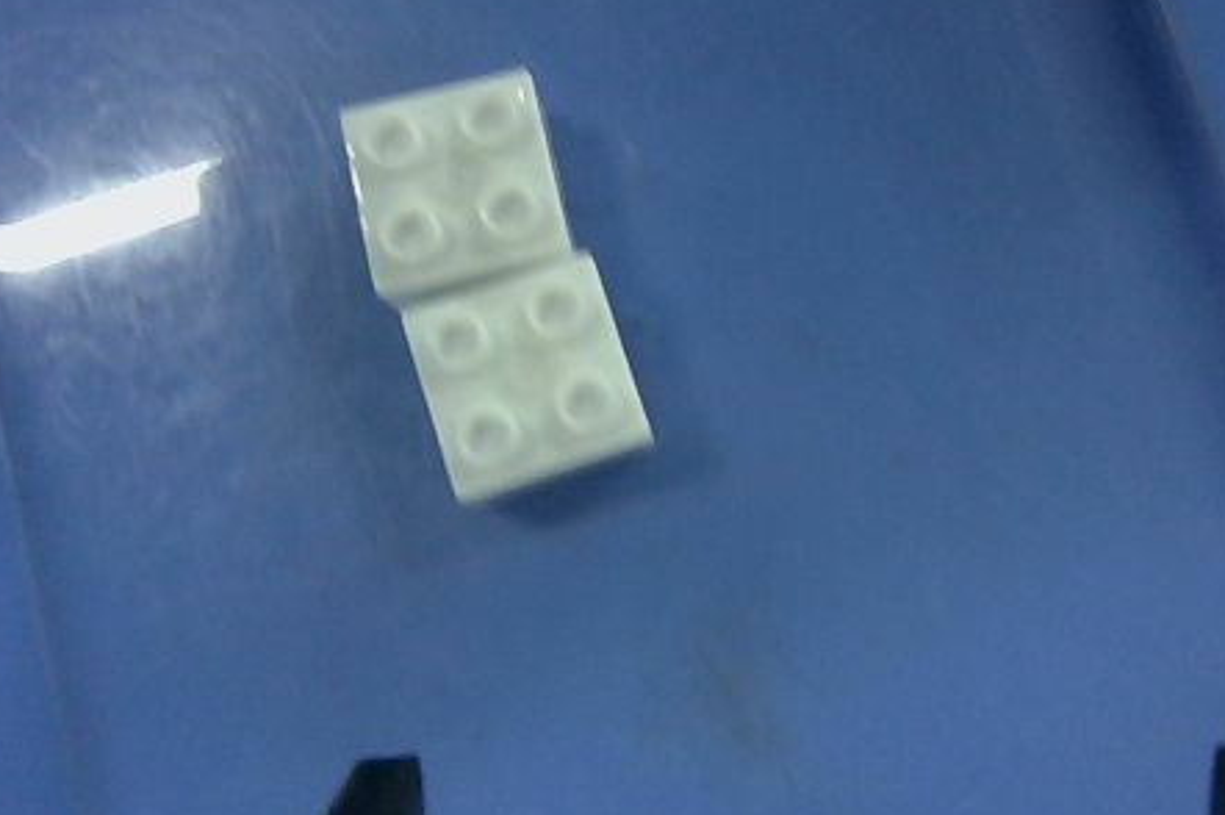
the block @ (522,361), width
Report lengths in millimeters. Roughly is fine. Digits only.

32

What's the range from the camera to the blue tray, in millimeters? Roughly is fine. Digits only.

225

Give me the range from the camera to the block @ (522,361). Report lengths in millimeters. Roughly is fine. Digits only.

207

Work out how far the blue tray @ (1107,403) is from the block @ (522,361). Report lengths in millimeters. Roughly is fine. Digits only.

101

